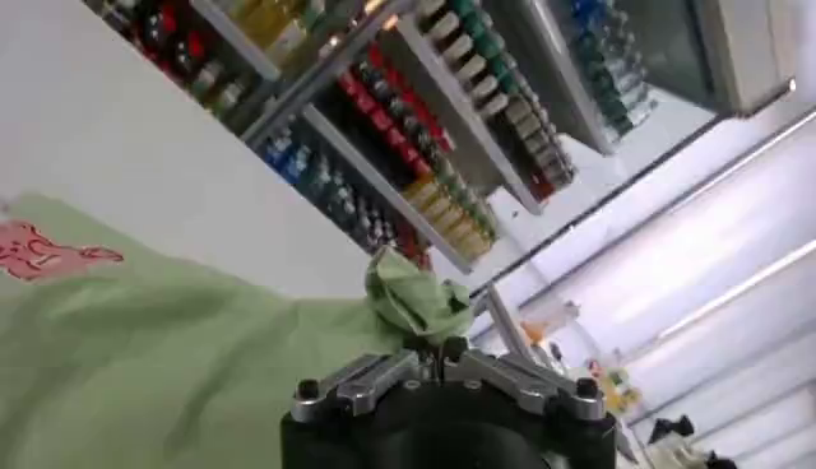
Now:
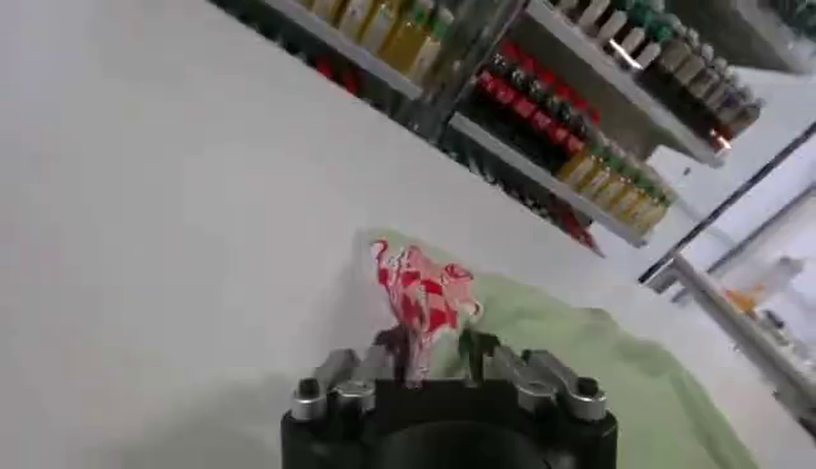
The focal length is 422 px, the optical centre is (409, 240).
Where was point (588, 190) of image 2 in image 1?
[429, 213]
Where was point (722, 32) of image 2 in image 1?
[556, 104]
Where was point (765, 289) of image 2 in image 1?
[550, 326]
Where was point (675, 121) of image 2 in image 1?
[511, 168]
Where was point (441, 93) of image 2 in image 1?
[297, 82]
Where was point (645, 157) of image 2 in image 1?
[486, 194]
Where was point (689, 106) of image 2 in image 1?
[523, 158]
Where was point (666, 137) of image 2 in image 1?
[503, 179]
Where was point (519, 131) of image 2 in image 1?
[373, 142]
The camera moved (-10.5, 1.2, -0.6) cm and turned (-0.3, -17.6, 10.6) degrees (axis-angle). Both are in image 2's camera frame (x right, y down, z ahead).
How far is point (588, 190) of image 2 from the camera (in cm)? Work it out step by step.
In image 1: (429, 213)
Lens distortion: small
With the camera's turn undone = (429, 213) rotated by (0.3, 17.6, -10.6) degrees = (558, 193)
Shift in x = 558 - 588 = -30 px
Pixels from centre = 558 - 409 = 149 px
Depth = (focal length × move right - pixels from centre × move ahead) / shift = (422 × (-10.5) - 149 × (-0.6)) / (-30) = (-4431 - (-89.4)) / (-30) = -4341.6 / (-30) = 144.7 cm
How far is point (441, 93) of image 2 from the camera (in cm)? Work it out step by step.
In image 1: (297, 82)
Lens distortion: small
With the camera's turn undone = (297, 82) rotated by (0.3, 17.6, -10.6) degrees = (402, 97)
Shift in x = 402 - 441 = -39 px
Pixels from centre = 402 - 409 = -7 px
Depth = (focal length × move right - pixels from centre × move ahead) / shift = (422 × (-10.5) - (-7) × (-0.6)) / (-39) = (-4431 - 4.2) / (-39) = -4435.2 / (-39) = 113.7 cm
